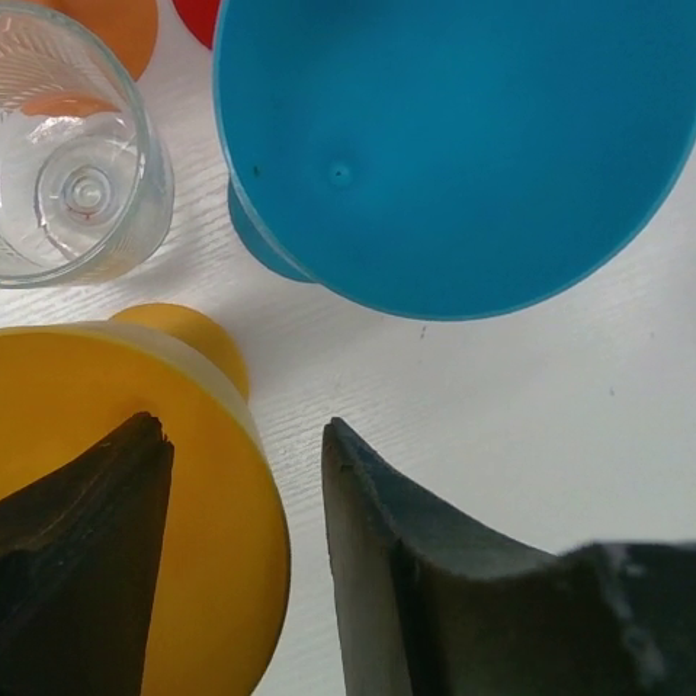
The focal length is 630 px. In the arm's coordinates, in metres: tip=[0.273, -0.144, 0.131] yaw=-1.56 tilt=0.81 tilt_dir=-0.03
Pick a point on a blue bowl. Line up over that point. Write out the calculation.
Blue bowl: at (456, 132)
Going straight down, the gripper lands at: (244, 369)
Offset right in the image ≈ 0.057 m
Offset up in the image ≈ 0.073 m
Image right, in the arm's axes = (cos(yaw), sin(yaw)) = (cos(-1.56), sin(-1.56)) = (0.011, -1.000)
Image up, in the arm's axes = (-sin(yaw), cos(yaw)) = (1.000, 0.011)
Move = offset right · image right + offset up · image up = 0.057 · (0.011, -1.000) + 0.073 · (1.000, 0.011) = (0.074, -0.056) m
Goal = tip + move = (0.273, -0.144) + (0.074, -0.056) = (0.347, -0.200) m
Distance to move = √(0.074² + (-0.056)²) = 0.093 m
Lined up already (within 0.02 m)? 0.093 ≥ 0.02, so no
